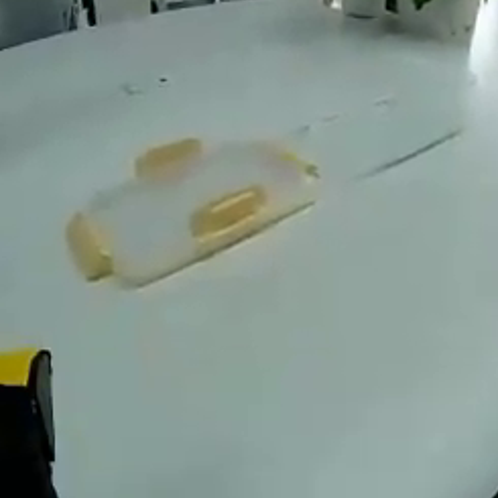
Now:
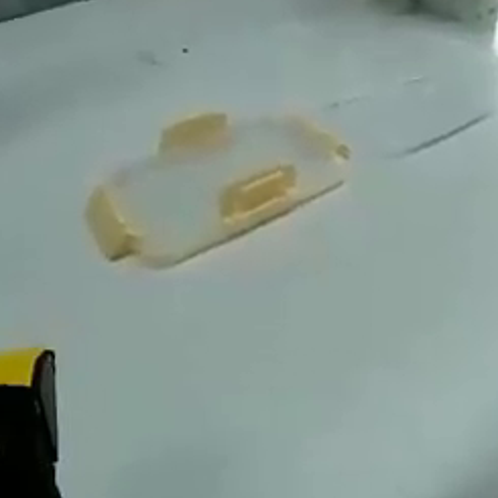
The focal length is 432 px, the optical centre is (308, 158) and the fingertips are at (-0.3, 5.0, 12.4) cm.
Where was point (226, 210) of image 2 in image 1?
[199, 230]
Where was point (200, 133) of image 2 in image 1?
[174, 157]
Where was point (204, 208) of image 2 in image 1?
[178, 229]
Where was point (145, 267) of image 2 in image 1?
[121, 286]
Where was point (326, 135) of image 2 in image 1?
[296, 156]
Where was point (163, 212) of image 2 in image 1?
[138, 233]
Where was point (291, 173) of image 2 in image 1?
[262, 194]
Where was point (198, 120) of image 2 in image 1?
[173, 145]
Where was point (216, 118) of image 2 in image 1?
[190, 143]
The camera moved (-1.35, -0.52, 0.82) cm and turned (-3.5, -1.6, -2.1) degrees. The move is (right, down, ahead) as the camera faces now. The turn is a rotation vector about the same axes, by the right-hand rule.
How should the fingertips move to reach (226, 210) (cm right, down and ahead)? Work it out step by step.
Same point in image 1: (199, 230)
Lens distortion: too large to triangulate
Estimated depth ≈ 26.9 cm
Right of the camera = (x - centre x) * depth / focal length = (226 - 308) * 26.9 / 432 = -5.1 cm
Down from the camera = (y - centre y) * depth / focal length = (210 - 158) * 26.9 / 432 = 3.2 cm
From the fingertips = (right, down, depth) - fingertips = (-5.1, 3.2, 26.9) - (-0.3, 5.0, 12.4) = (-4.8, -1.8, 14.5) cm
If I closed now, would that point be between the fingertips? no
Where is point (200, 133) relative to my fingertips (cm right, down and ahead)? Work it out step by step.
Same point in image 1: (174, 157)
Lens distortion: too large to triangulate
Estimated depth ≈ 33.9 cm
Right of the camera ≈ -8.7 cm
Down from the camera ≈ -2.0 cm
From the fingertips = (right, down, depth) - fingertips = (-8.7, -2.0, 33.9) - (-0.3, 5.0, 12.4) = (-8.4, -7.0, 21.5) cm
If I closed now, would that point be between the fingertips? no
